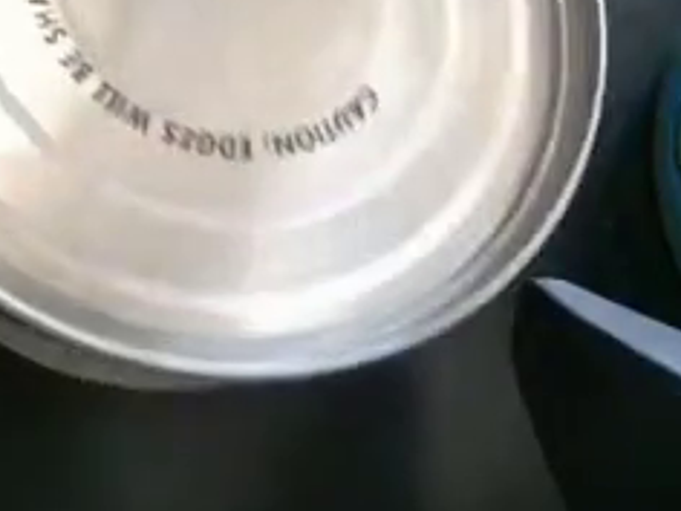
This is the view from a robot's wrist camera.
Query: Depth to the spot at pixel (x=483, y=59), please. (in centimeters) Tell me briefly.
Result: The spot at pixel (x=483, y=59) sits 10.2 centimeters from the camera.
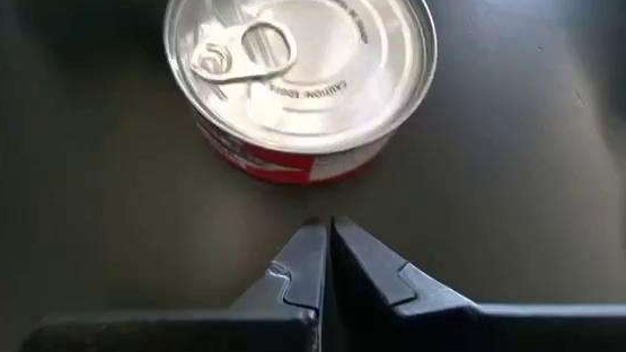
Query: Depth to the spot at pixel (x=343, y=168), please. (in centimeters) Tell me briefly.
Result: The spot at pixel (x=343, y=168) sits 12.3 centimeters from the camera.
